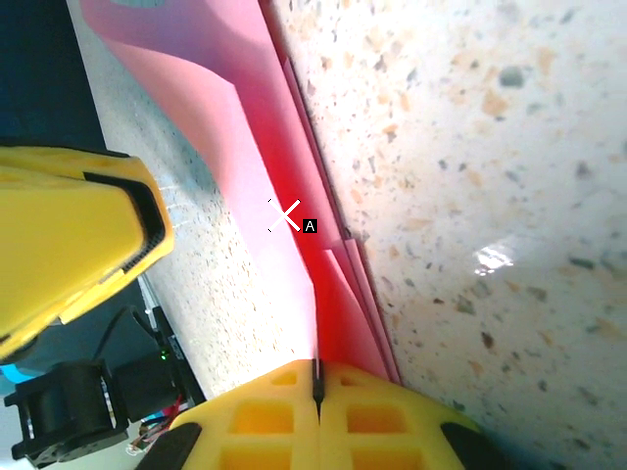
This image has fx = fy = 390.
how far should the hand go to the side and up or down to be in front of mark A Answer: 0.3 in to the left, 1.5 in up
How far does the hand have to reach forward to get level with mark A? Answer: 0.6 in
